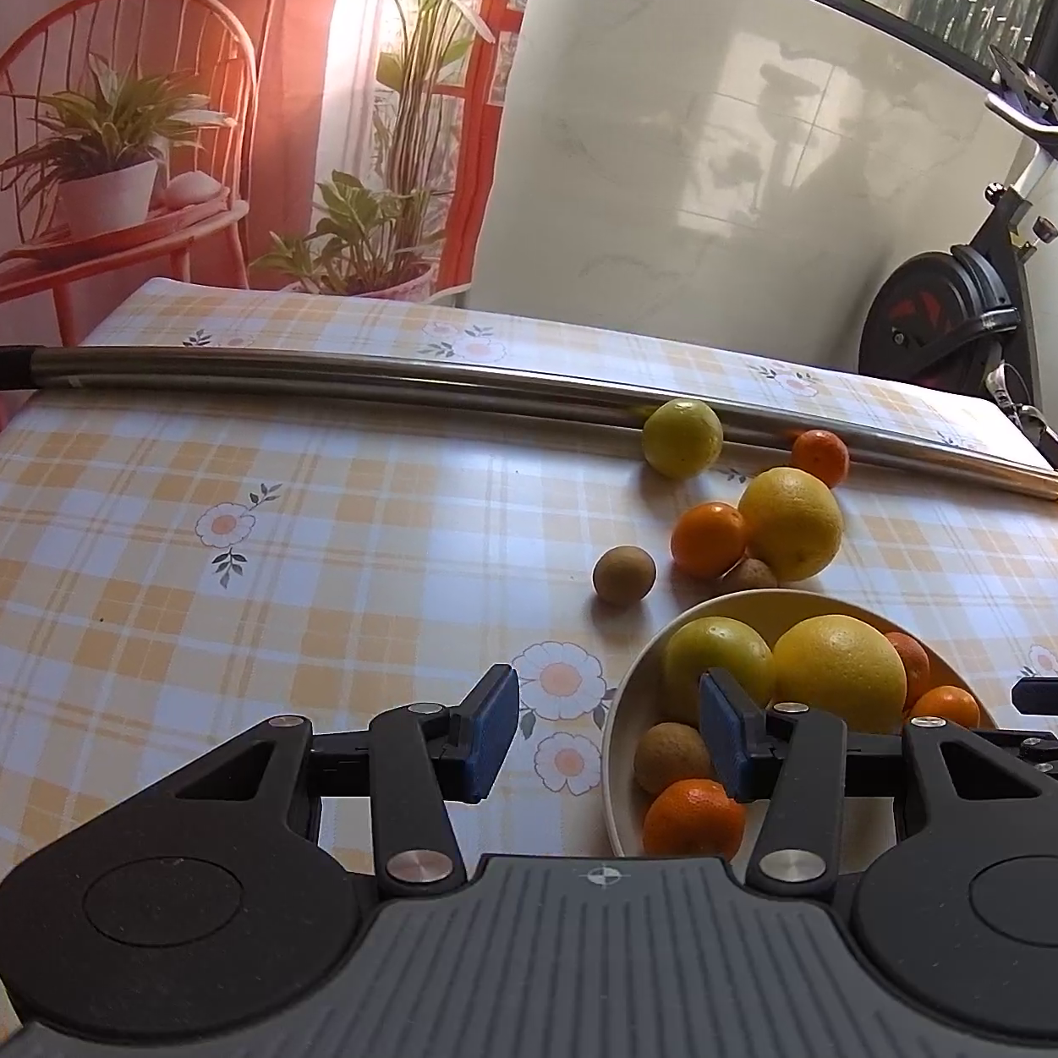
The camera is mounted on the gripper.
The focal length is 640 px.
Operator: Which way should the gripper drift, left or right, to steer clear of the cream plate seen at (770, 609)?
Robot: Left.
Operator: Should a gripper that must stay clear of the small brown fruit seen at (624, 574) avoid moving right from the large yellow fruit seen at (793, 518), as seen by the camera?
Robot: No.
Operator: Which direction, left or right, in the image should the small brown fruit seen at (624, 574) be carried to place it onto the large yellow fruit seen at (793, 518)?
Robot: Right.
